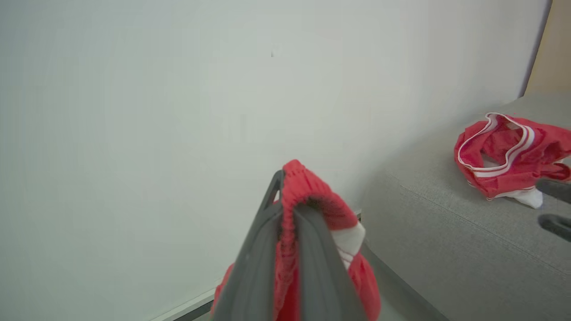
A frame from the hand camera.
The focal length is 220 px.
Prompt: Give me the depth of point 68,134. (Unit: m) A rough figure will do. Number only.
Response: 0.30

Prompt: What's the camera depth reading for point 80,14 in m? A rough figure will do. Number only.
Response: 0.26

Prompt: How much farther than point 148,37 is point 107,228 from the camera in m? A rough figure will do. Number only.
Response: 0.07

Prompt: Which is nearer to us in this shot, point 445,135 or point 465,158?
Response: point 465,158

Prompt: What's the 3D distance point 80,14 to point 465,158 in m? A rough figure will do. Number only.
Response: 0.66

Prompt: Now find how far point 445,135 is from point 420,23. (Unit: m) A rough figure will do. Number only.
Response: 0.31

Prompt: What depth does the camera see point 420,23 at in m? A rough figure will do. Number only.
Response: 0.55

Prompt: dist point 68,134 to point 107,228 in m? A rough figure will do. Number only.
Response: 0.18

